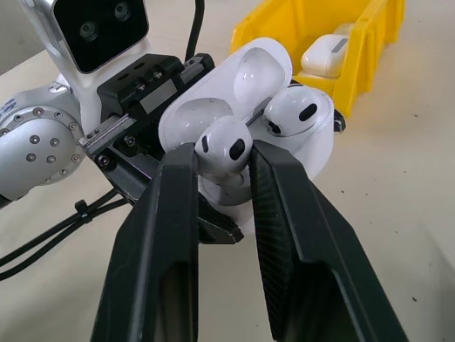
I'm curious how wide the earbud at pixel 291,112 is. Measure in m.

About 0.02 metres.

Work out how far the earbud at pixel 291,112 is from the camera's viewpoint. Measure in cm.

I'd say 12 centimetres.

